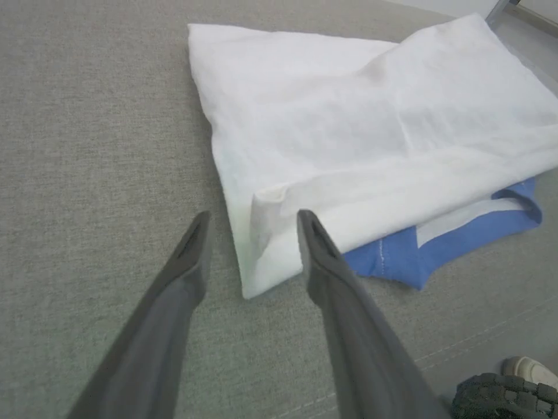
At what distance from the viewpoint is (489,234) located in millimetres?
227

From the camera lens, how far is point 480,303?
198mm

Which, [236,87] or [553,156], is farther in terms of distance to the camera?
[553,156]

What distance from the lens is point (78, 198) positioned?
0.138 meters

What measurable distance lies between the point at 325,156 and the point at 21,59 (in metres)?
0.222

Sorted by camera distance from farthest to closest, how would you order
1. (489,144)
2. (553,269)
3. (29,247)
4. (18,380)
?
(489,144), (553,269), (29,247), (18,380)

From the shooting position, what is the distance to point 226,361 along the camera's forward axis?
13.3 centimetres

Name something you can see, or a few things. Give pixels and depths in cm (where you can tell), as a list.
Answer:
- ribbed wheel [508,398]
- garment [369,127]: 20.9 cm

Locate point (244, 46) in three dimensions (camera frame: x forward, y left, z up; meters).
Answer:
(0.217, 0.026, 0.128)

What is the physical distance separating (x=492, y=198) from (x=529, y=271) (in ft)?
0.197

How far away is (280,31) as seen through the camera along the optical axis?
0.274 m

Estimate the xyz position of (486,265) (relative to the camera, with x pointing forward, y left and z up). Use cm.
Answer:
(21.7, -14.6, -3.9)

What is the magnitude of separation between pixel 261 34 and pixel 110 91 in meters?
0.137

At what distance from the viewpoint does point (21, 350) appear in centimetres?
10.5

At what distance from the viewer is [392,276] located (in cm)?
18.2

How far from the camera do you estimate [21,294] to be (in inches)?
4.42

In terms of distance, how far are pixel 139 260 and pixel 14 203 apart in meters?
0.070

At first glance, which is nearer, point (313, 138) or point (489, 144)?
point (313, 138)
